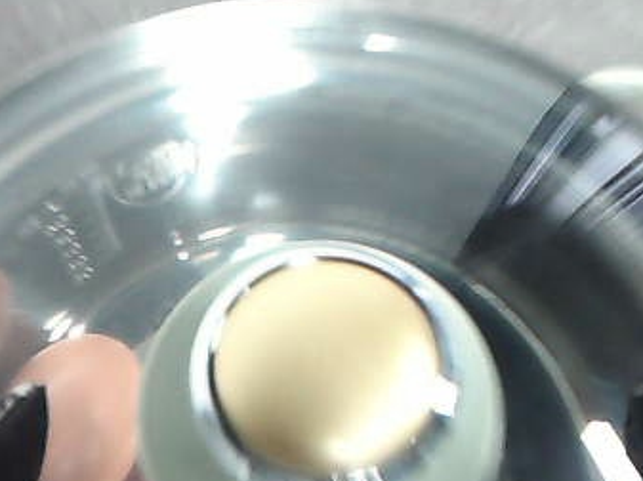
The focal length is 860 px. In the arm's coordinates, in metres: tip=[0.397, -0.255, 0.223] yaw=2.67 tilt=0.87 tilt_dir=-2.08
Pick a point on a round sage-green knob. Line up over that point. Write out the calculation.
Round sage-green knob: pixel (321, 424)
Spot straight below the gripper: (337, 449)
Gap right in the image: about -0.003 m
Gap up in the image: about 0.004 m
Image right, in the arm's axes = (cos(yaw), sin(yaw)) = (cos(2.67), sin(2.67)) = (-0.891, 0.454)
Image up, in the arm's axes = (-sin(yaw), cos(yaw)) = (-0.454, -0.891)
Move = gap right * image right + gap up * image up = -0.003 * (-0.891, 0.454) + 0.004 * (-0.454, -0.891) = (0.001, -0.005) m
New position = tip + move = (0.397, -0.255) + (0.001, -0.005) = (0.398, -0.260) m
Length of the move = sqrt(0.001^2 + (-0.005)^2) = 0.005 m
Lined up to begin with (within 0.02 m)? 0.005 < 0.02, so yes
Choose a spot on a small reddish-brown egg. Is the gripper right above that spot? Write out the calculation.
Small reddish-brown egg: pixel (90, 428)
Spot straight below the gripper: (337, 449)
Gap right in the image: about -0.071 m
Gap up in the image: about 0.037 m
Image right, in the arm's axes = (cos(yaw), sin(yaw)) = (cos(2.67), sin(2.67)) = (-0.891, 0.454)
Image up, in the arm's axes = (-sin(yaw), cos(yaw)) = (-0.454, -0.891)
Move = gap right * image right + gap up * image up = -0.071 * (-0.891, 0.454) + 0.037 * (-0.454, -0.891) = (0.046, -0.065) m
New position = tip + move = (0.397, -0.255) + (0.046, -0.065) = (0.443, -0.320) m
Length of the move = sqrt(0.046^2 + (-0.065)^2) = 0.080 m
Lined up (within 0.02 m)? 0.080 >= 0.02, so no
